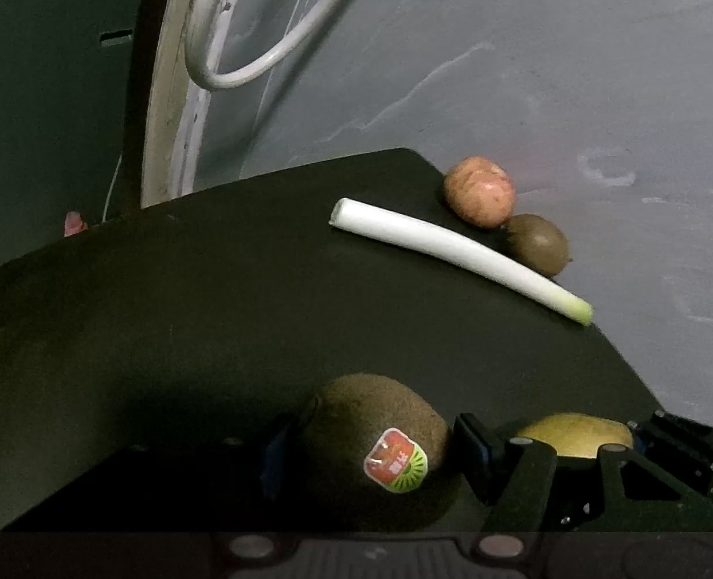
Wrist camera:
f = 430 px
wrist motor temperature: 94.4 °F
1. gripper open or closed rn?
Open, fingers spread apart
2. What's the front-to-back distance from the brown kiwi @ x=372, y=438 to the grey wall @ x=630, y=95, relative to the camera? Don't use digits.
Fifteen centimetres.
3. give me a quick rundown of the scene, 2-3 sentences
A dark table with a curved edge holds some produce, including a long white stalk with a pale green end, a round pinkish item and brown fuzzy kiwis. The kiwi nearest the camera has a red and green sticker, and a yellow item is partly hidden by the gripper. A grey surface with pale scuffs is visible beyond the table.
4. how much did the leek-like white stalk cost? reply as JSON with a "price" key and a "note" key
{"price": null, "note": "can't tell the price from the photo"}
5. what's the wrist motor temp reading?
The wrist motor temperature reads 94.4 °F.
